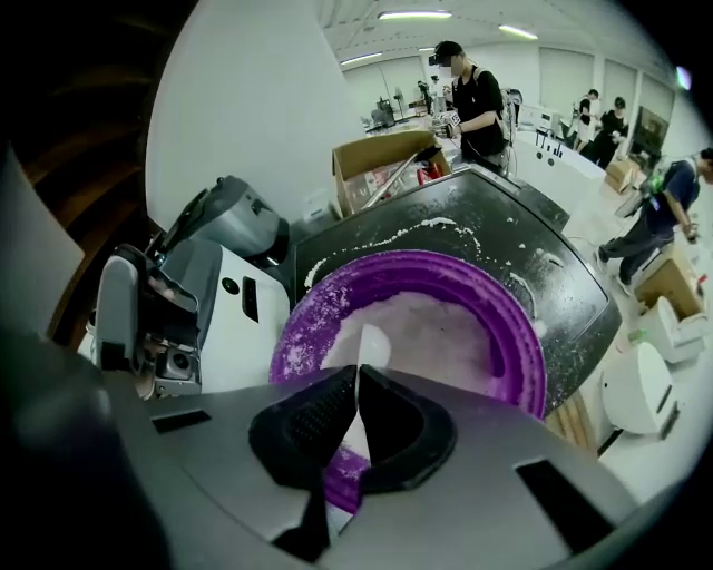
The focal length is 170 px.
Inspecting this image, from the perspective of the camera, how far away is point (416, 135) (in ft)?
2.158

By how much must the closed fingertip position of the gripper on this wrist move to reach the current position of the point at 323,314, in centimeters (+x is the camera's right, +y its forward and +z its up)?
(-2.4, 3.8, 2.6)

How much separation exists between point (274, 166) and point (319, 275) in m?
1.077

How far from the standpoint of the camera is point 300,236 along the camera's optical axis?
1.264 metres

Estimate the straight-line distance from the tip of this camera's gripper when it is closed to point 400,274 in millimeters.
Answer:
78

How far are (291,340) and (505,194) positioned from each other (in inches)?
20.34

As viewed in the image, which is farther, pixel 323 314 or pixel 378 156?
pixel 378 156

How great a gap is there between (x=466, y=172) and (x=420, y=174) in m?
0.144

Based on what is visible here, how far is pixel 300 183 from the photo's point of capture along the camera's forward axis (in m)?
1.071

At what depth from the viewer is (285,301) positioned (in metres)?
0.596

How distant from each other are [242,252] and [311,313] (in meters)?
0.858

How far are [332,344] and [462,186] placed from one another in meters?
0.476

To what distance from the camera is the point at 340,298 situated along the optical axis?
0.484 ft

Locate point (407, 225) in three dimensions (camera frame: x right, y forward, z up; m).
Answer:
(0.107, 0.356, 0.129)

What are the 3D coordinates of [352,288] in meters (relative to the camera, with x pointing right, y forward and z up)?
(-0.006, 0.145, -0.005)

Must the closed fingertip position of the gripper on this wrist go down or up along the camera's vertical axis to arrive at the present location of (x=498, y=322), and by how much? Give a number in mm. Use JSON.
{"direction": "up", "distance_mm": 27}

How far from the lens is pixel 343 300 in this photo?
0.150 meters

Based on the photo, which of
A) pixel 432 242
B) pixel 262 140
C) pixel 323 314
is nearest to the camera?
pixel 323 314

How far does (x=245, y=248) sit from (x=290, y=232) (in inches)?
17.86

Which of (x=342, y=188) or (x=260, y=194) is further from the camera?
(x=260, y=194)

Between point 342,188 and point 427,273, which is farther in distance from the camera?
point 342,188

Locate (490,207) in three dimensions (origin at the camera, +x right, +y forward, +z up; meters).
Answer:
(0.294, 0.299, 0.169)

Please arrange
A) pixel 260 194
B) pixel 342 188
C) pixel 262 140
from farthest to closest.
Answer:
pixel 260 194 → pixel 262 140 → pixel 342 188

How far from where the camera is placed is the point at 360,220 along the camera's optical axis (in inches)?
16.49

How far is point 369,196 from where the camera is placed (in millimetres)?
724

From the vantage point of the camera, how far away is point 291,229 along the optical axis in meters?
1.191

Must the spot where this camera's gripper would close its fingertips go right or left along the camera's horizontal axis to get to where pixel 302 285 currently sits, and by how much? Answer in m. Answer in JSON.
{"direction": "left", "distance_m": 0.122}
